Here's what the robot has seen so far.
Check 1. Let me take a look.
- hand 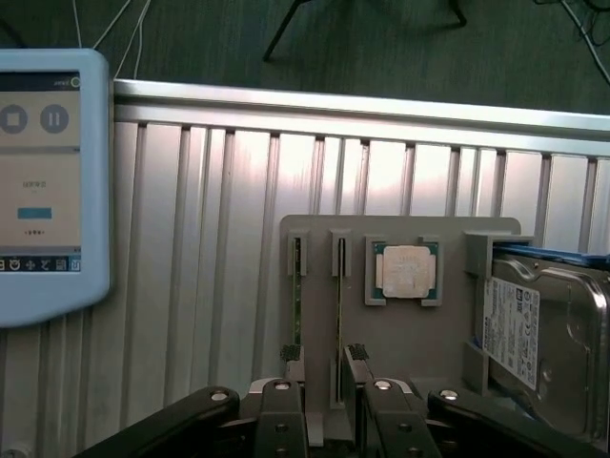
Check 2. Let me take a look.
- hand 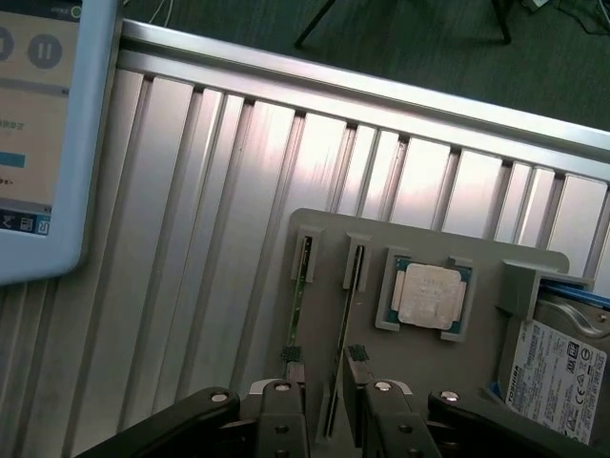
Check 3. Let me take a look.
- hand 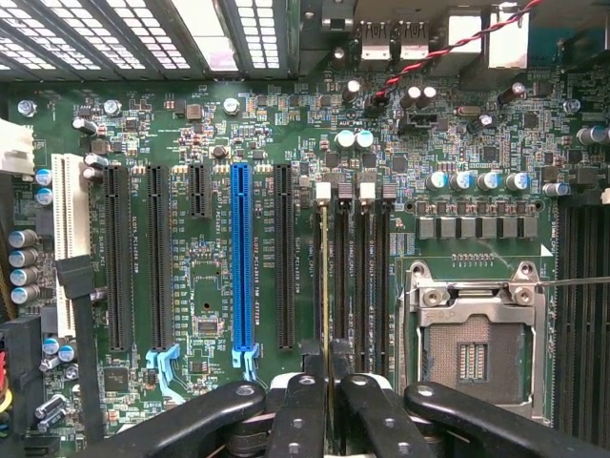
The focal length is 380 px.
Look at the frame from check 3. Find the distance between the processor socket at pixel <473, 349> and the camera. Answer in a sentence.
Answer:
Its depth is about 7 in.
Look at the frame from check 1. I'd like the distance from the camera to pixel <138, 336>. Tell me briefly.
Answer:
Approximately 13 in.
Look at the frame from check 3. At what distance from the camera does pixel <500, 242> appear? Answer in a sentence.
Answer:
It's 7 in away.
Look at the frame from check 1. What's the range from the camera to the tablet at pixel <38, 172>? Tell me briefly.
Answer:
Maybe 12 in.
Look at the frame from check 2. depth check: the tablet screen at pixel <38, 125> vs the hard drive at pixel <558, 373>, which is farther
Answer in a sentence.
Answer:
The tablet screen is more distant.
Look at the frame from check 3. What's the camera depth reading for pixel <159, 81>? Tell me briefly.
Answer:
7 in from the camera.
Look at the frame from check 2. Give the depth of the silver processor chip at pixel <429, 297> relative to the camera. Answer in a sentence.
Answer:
I'd estimate 10 in.
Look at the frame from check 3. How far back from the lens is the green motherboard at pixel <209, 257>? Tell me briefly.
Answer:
Around 7 in.
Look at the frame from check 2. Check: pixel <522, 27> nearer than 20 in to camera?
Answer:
no
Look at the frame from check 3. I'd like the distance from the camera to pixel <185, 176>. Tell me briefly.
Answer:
7 in.
